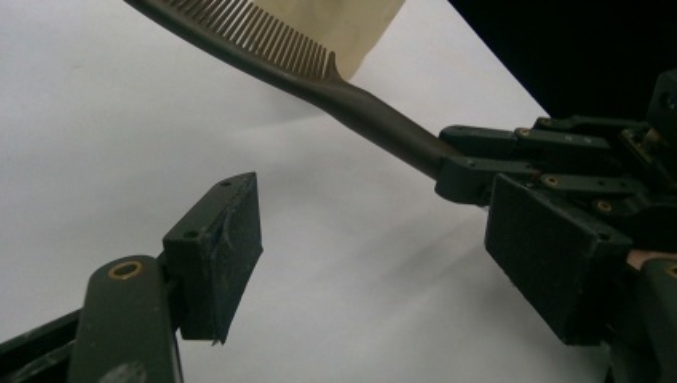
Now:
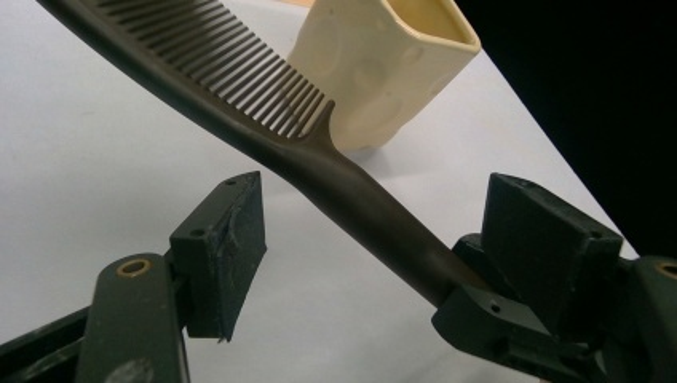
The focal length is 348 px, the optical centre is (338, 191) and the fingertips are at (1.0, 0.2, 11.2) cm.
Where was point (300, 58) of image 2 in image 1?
[264, 0]
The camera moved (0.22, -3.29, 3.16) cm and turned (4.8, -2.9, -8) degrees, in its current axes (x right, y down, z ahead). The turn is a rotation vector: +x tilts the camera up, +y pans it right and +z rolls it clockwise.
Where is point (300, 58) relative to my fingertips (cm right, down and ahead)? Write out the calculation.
In image 1: (264, 0)
Lens distortion: small
Without the rotation = (264, 0) rotated by (-4.8, 2.9, 8) degrees = (309, 31)
Disparity in y = 31 - 58 = -27 px
Pixels from centre = 31 - 191 = -160 px
Depth = (focal length * move down - pixels from centre * move ahead) / disparity = (348 * (-3.29) - (-160) * 3.16) / (-27) = (-1144.92 - (-505.6)) / (-27) = -639.32 / (-27) = 23.7 cm
Right of the camera = (x - centre x) * depth / focal length = (300 - 338) * 23.7 / 348 = -2.6 cm
Down from the camera = (y - centre y) * depth / focal length = (58 - 191) * 23.7 / 348 = -9.1 cm
From the fingertips = (right, down, depth) - fingertips = (-2.6, -9.1, 23.7) - (1.0, 0.2, 11.2) = (-3.6, -9.3, 12.5) cm
Between the fingers? no
